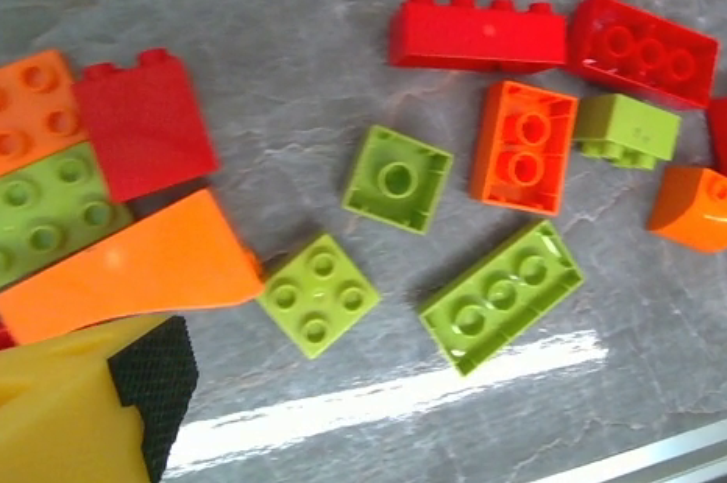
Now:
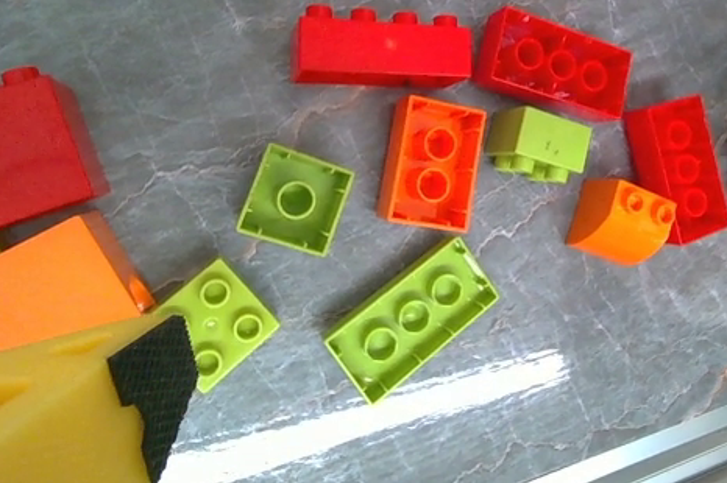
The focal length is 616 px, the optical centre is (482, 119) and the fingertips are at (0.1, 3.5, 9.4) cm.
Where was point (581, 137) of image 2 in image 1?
[669, 126]
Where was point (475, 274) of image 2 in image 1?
[561, 257]
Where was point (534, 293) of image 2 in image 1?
[615, 277]
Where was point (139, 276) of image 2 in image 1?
[250, 248]
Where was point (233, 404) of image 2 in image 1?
[333, 371]
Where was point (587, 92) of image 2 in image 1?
[674, 80]
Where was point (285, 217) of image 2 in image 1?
[387, 196]
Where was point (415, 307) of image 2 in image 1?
[504, 286]
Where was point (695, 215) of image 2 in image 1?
out of view
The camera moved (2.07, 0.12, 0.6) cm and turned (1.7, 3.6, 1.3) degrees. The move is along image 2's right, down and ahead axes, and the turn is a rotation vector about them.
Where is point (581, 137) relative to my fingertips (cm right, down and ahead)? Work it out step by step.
Same point in image 1: (669, 126)
Lens distortion: small
With the camera's turn undone = (669, 126) rotated by (-1.7, -3.6, -1.3) degrees = (628, 140)
Shift in x = 628 - 581 = 47 px
Pixels from centre = 628 - 482 = 146 px
Depth = (focal length × move right - pixels from centre × move ahead) / shift = (616 × 2.07 - 146 × 0.6) / 47 = (1275.12 - 87.6) / 47 = 1187.52 / 47 = 25.3 cm
Right of the camera = (x - centre x) × depth / focal length = (581 - 482) × 25.3 / 616 = 4.1 cm
Down from the camera = (y - centre y) × depth / focal length = (137 - 119) × 25.3 / 616 = 0.7 cm
From the fingertips = (right, down, depth) - fingertips = (4.1, 0.7, 25.3) - (0.1, 3.5, 9.4) = (4.0, -2.8, 15.9) cm
Would closing now pinch that exact spot? no
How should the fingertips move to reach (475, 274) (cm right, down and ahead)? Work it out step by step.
Same point in image 1: (561, 257)
Lens distortion: small
With the camera's turn undone = (561, 257) rotated by (-1.7, -3.6, -1.3) degrees = (526, 274)
Shift in x = 526 - 475 = 51 px
Pixels from centre = 526 - 482 = 44 px
Depth = (focal length × move right - pixels from centre × move ahead) / shift = (616 × 2.07 - 44 × 0.6) / 51 = (1275.12 - 26.4) / 51 = 1248.72 / 51 = 24.5 cm
Right of the camera = (x - centre x) × depth / focal length = (475 - 482) × 24.5 / 616 = -0.3 cm
Down from the camera = (y - centre y) × depth / focal length = (274 - 119) × 24.5 / 616 = 6.2 cm
From the fingertips = (right, down, depth) - fingertips = (-0.3, 6.2, 24.5) - (0.1, 3.5, 9.4) = (-0.4, 2.7, 15.1) cm
Would closing now pinch that exact spot? no
